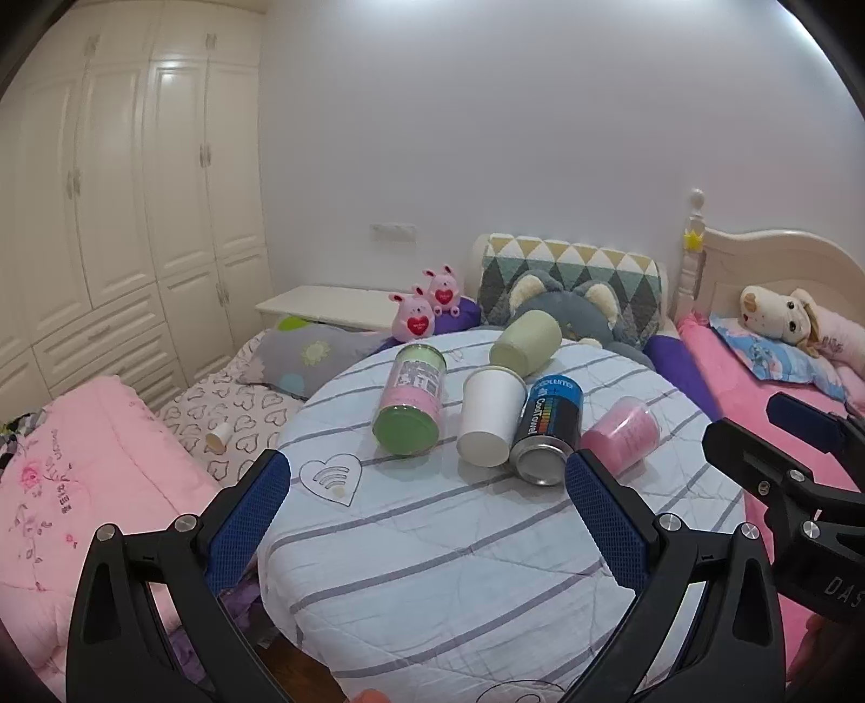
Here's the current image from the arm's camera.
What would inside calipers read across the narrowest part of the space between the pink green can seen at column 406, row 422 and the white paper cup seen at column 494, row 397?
2 centimeters
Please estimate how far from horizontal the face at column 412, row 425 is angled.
87 deg
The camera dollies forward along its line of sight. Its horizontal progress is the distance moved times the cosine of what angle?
28 deg
